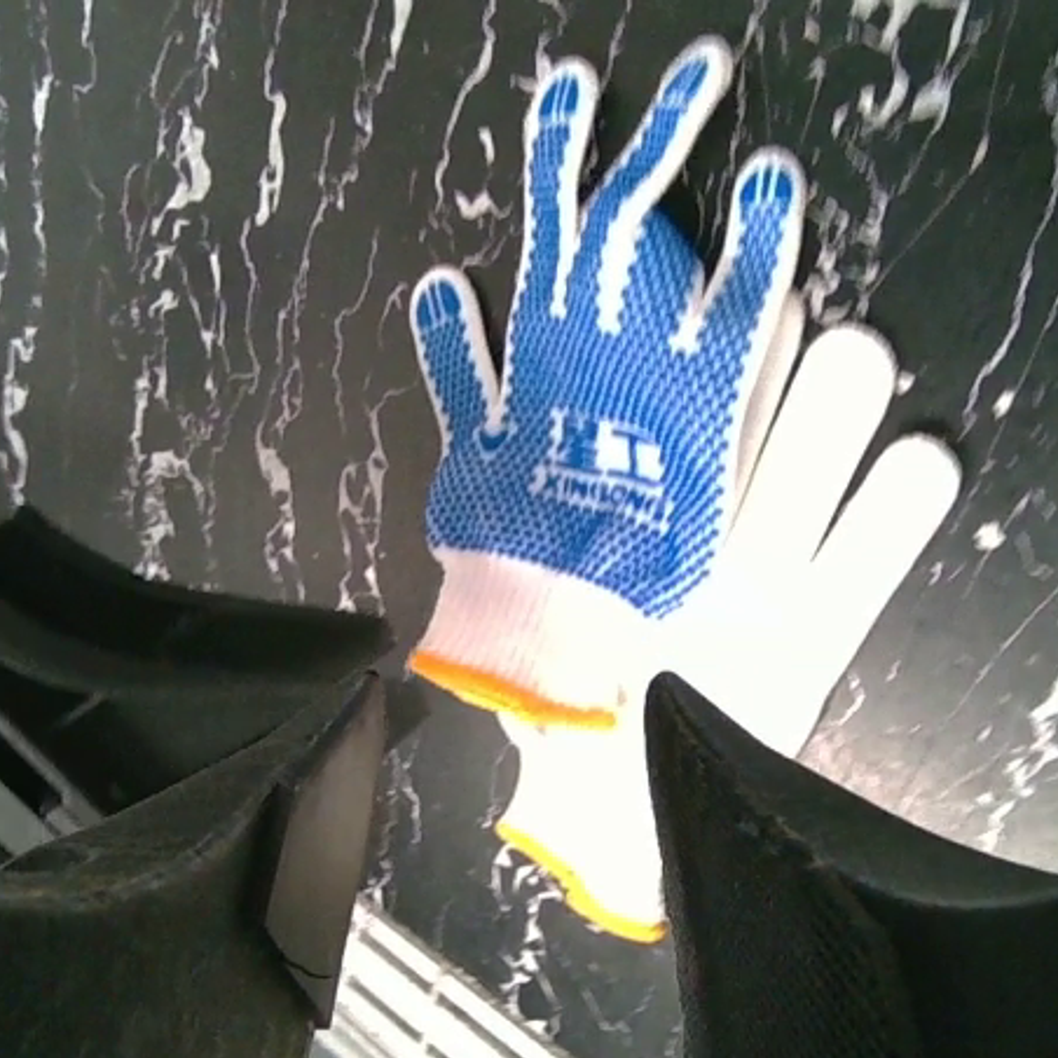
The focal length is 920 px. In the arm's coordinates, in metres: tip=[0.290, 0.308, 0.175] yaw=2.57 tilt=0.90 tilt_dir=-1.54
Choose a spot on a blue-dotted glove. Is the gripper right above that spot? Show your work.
Blue-dotted glove: pixel (584, 492)
Going straight down, the gripper lands at: (825, 569)
Offset right in the picture ~ -0.083 m
Offset up in the picture ~ 0.019 m
Picture right, in the arm's axes = (cos(yaw), sin(yaw)) = (cos(2.57), sin(2.57)) = (-0.841, 0.541)
Picture up, in the arm's axes = (-sin(yaw), cos(yaw)) = (-0.541, -0.841)
Move = offset right * picture right + offset up * picture up = -0.083 * (-0.841, 0.541) + 0.019 * (-0.541, -0.841) = (0.060, -0.061) m
Goal = tip + move = (0.290, 0.308) + (0.060, -0.061) = (0.350, 0.247) m
Distance to move = sqrt(0.060**2 + (-0.061)**2) = 0.086 m
Lined up (within 0.02 m)? 0.086 >= 0.02, so no
